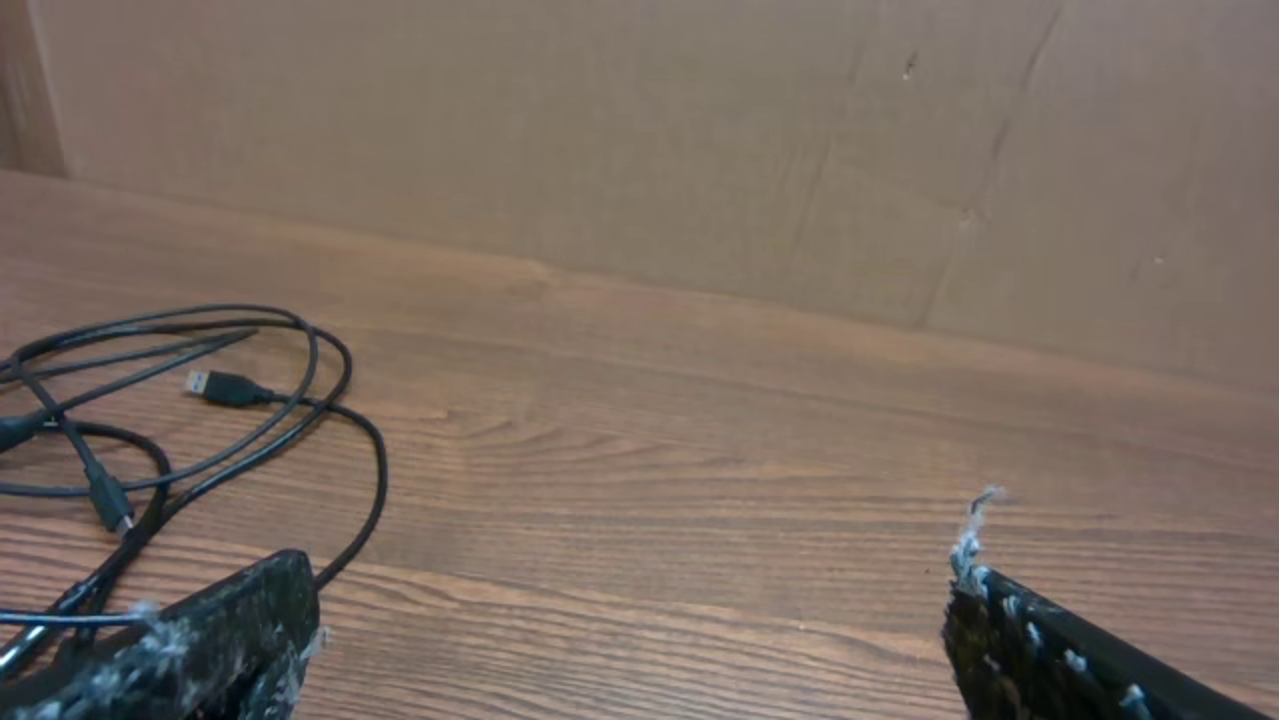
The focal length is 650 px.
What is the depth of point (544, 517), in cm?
33.7
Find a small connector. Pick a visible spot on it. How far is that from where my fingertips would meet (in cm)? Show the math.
Where the fingertips would meet: pixel (635, 592), depth ~ 9.5 cm
Small connector: pixel (224, 389), depth ~ 36.2 cm
Forward = object depth - fingertip depth = 36.2 - 9.5 = 26.7 cm
Right of the fingertips ~ -23.3 cm
Down from the fingertips ~ -1.9 cm
Straight-line distance = sqrt(forward**2 + right**2 + down**2) = sqrt(26.7**2 + (-23.3)**2 + (-1.9)**2) = 35.5 cm
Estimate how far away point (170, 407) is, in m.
0.35
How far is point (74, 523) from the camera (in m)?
0.28
